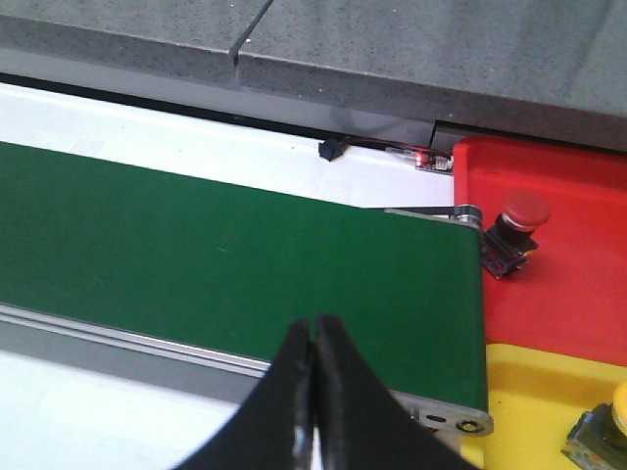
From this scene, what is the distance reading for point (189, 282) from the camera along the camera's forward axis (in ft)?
1.091

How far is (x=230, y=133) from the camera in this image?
564 millimetres

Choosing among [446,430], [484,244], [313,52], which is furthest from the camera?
[313,52]

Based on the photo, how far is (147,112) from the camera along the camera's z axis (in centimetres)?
58.4

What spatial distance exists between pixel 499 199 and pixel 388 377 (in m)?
0.287

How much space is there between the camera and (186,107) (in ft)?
1.914

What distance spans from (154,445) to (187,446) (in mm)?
22

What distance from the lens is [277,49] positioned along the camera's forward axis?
1.669ft

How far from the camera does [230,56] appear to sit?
50.1 centimetres

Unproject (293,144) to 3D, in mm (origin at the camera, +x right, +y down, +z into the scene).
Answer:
(-20, -91, 555)

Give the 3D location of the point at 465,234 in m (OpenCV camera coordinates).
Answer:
(0.121, 0.008, 0.377)

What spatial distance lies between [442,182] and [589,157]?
0.149 meters

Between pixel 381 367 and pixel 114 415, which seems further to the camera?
pixel 114 415

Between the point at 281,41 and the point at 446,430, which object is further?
the point at 281,41

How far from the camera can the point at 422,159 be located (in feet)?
1.765

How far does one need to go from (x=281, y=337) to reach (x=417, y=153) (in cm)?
31.1

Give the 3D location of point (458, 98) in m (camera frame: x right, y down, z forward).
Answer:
(0.147, -0.124, 0.481)

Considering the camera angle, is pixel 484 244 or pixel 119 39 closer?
pixel 484 244

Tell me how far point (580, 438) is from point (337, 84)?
0.368 metres

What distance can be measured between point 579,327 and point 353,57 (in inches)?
13.10

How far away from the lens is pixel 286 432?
0.225 feet

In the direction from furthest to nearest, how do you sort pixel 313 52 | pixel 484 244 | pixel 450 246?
pixel 313 52, pixel 484 244, pixel 450 246

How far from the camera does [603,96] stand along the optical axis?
0.480 meters
